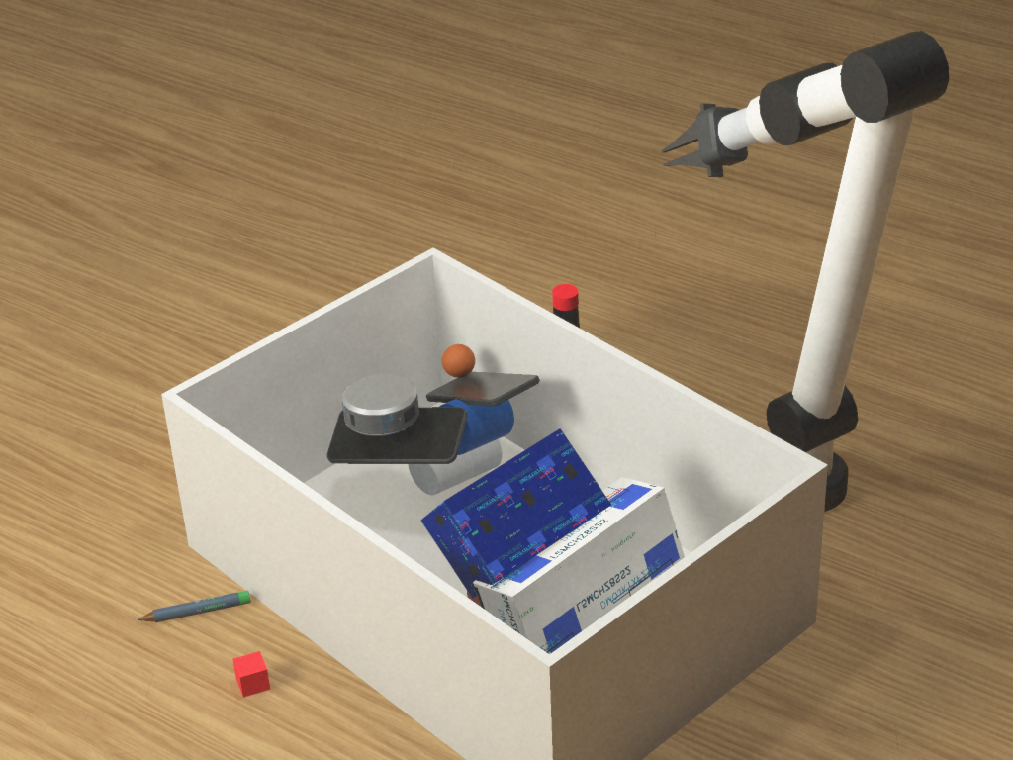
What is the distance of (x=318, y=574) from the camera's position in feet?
6.745

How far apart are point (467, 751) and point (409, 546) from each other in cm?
33.5

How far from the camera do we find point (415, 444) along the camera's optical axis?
2204 millimetres

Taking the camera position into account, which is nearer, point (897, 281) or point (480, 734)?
point (480, 734)

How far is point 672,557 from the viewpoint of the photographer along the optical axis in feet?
6.740

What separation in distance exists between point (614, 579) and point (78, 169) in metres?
1.341

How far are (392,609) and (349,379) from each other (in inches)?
17.35

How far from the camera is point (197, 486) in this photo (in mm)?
2182

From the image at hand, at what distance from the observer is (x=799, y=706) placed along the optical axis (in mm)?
2035

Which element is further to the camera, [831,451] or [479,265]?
[479,265]

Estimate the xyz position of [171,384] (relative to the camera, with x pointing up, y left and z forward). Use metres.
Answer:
(-0.006, 0.431, 2.530)

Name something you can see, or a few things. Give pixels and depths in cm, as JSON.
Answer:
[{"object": "box", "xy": [515, 512], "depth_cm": 198.1}, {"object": "phone", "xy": [405, 445], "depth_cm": 220.7}]

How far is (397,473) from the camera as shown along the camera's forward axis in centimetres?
236.2

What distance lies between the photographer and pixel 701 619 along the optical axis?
1.951 metres

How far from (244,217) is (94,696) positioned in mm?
958

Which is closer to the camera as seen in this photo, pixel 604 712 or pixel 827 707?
pixel 604 712

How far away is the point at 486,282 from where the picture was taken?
2.295 m

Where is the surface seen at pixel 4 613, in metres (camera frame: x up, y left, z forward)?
(-0.260, 0.561, 2.195)
